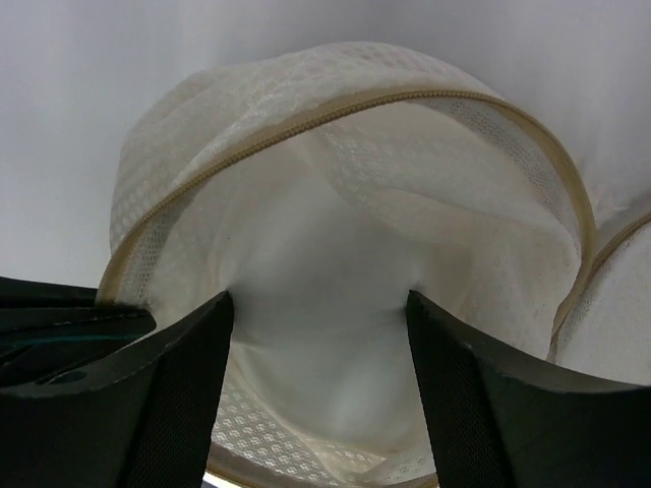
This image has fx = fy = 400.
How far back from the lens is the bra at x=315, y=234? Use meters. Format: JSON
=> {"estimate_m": 0.127}
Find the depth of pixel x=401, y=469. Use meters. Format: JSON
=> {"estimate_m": 0.145}
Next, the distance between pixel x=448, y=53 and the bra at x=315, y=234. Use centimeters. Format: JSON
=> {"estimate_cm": 9.6}
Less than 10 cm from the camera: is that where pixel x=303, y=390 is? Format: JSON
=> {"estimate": false}
